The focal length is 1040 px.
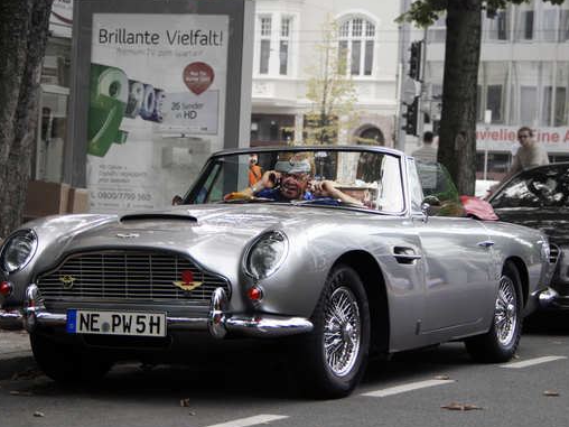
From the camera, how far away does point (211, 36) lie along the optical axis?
10712 millimetres

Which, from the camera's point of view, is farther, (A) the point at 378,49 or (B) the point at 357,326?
(A) the point at 378,49

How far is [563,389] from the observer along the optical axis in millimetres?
6273

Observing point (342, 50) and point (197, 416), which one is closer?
point (197, 416)

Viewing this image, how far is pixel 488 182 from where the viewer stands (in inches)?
1401

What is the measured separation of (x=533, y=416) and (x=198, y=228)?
6.49ft

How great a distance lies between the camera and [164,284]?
5282 millimetres

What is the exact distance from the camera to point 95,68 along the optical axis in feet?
35.7

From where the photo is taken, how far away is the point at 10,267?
5.69 metres

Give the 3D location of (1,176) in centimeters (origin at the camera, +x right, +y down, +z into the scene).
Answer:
(-237, -31, 870)

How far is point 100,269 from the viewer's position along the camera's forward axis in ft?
17.7

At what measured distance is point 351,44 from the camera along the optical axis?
46343 mm

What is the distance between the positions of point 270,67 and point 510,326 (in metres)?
40.0

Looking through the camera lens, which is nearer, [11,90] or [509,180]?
[11,90]

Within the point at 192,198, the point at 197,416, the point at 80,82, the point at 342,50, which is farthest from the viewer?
the point at 342,50

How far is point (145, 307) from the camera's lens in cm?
528

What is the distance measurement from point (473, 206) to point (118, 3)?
461 centimetres

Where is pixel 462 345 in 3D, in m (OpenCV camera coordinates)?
(1.48, 1.10, 8.75)

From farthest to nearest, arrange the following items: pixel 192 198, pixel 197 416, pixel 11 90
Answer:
pixel 11 90
pixel 192 198
pixel 197 416

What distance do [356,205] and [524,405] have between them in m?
1.57

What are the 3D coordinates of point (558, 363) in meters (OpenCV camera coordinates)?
(1.94, 1.06, 7.43)

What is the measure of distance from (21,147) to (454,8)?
7275mm

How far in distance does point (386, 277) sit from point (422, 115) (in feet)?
62.4
